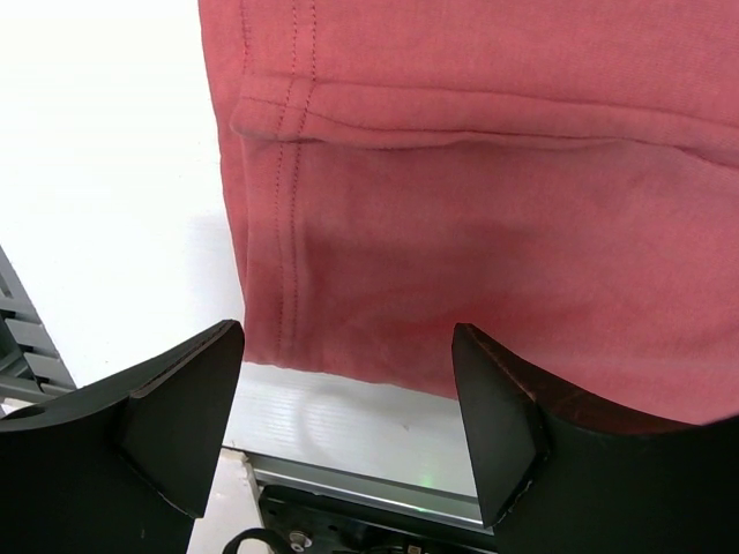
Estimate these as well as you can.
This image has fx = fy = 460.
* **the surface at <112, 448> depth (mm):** 75
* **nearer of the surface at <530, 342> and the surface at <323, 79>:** surface at <323, 79>
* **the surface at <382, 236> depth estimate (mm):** 168
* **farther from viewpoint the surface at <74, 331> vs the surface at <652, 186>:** surface at <74, 331>
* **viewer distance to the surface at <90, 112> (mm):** 176
